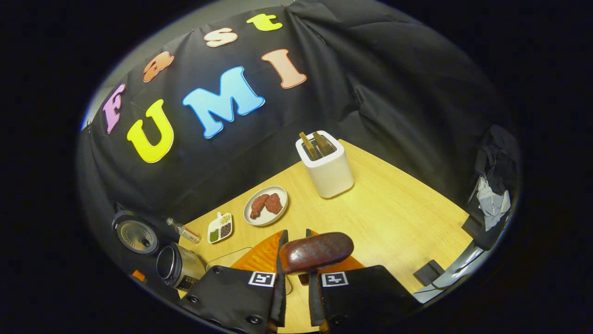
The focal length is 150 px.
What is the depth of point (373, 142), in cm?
84.4
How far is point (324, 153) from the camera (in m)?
0.44
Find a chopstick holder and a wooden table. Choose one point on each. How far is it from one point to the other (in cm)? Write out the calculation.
Chopstick holder: pixel (327, 169), depth: about 41.2 cm
Wooden table: pixel (394, 222), depth: about 30.0 cm
Offset in the image plane: about 22.6 cm
Depth offset = 41.2 - 30.0 = 11.2 cm
Straight-line distance = sqrt(offset in the image plane^2 + depth offset^2) = sqrt(22.6^2 + 11.2^2) = 25.2 cm
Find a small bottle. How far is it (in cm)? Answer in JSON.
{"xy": [184, 230], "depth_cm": 49.8}
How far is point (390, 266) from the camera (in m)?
0.21
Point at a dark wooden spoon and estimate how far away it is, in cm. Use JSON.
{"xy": [316, 250], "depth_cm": 7.5}
